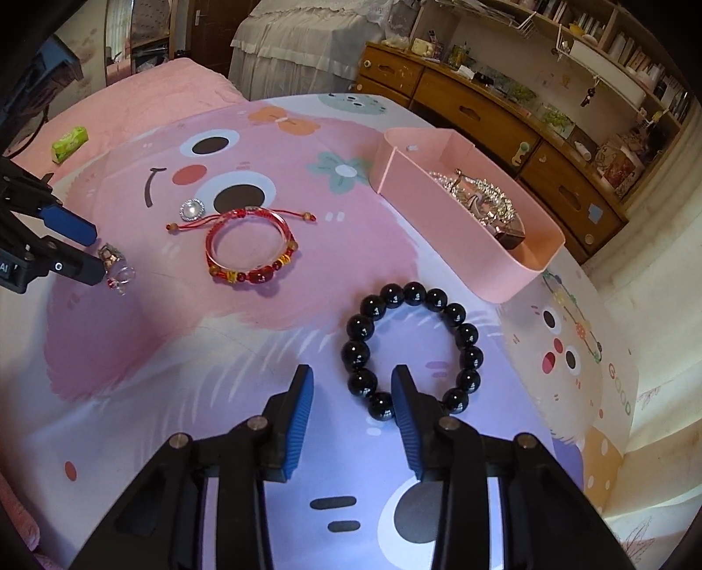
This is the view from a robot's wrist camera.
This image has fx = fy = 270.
Can you tell how far the point at (x=456, y=369) is from the camera? Use a full sentence. -> Seen from the camera, the point at (x=456, y=369) lies at a depth of 15.5 cm.
Along the viewing direction, how far away is the point at (x=219, y=122)? Use a full sentence. -> The image puts the point at (x=219, y=122) at a depth of 25.1 cm.
I'd like to know which is nearer the camera: the point at (x=344, y=391) or the point at (x=565, y=257). Use a full sentence. -> Of the point at (x=344, y=391) and the point at (x=565, y=257), the camera is closer to the point at (x=344, y=391).
Is the point at (x=402, y=397) nearer the camera than the point at (x=242, y=429) is? (Y/N) -> N
Need depth of the point at (x=439, y=98) from the camera. Use a full sentence. -> The estimated depth of the point at (x=439, y=98) from the camera is 70.2 cm.
What is the direct line distance between the point at (x=219, y=122) and the point at (x=402, y=397)? Use a full sentence. -> As the crow flies, the point at (x=219, y=122) to the point at (x=402, y=397) is 35.8 cm.
I need the actual distance from the point at (x=456, y=369) to the point at (x=344, y=391), not the on-screen one. Use a full sentence. -> As the crow flies, the point at (x=456, y=369) to the point at (x=344, y=391) is 7.2 cm.
